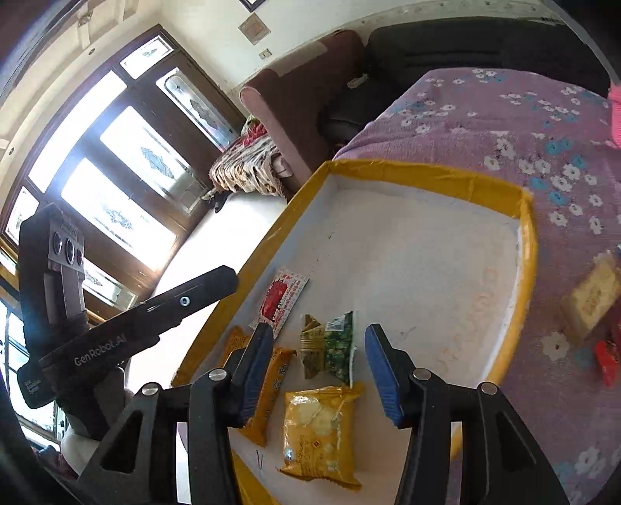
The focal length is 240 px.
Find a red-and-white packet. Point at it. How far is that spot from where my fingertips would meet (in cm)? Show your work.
Where the fingertips would meet: at (318, 333), depth ≈ 12.9 cm
Red-and-white packet: at (283, 301), depth ≈ 22.3 cm
Ahead = object depth - fingertip depth = 22.3 - 12.9 = 9.4 cm
Right of the fingertips ≈ -3.3 cm
Down from the fingertips ≈ -0.4 cm
Distance = √(ahead² + right² + down²) = √(9.4² + (-3.3)² + (-0.4)²) = 10.0 cm
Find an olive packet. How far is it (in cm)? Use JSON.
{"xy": [312, 342], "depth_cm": 16.3}
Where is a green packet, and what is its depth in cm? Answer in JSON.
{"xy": [339, 345], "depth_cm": 15.1}
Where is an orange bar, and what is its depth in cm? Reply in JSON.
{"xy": [271, 392], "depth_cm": 17.8}
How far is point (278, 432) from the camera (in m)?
0.162
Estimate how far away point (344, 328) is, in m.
0.156
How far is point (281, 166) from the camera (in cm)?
141.4
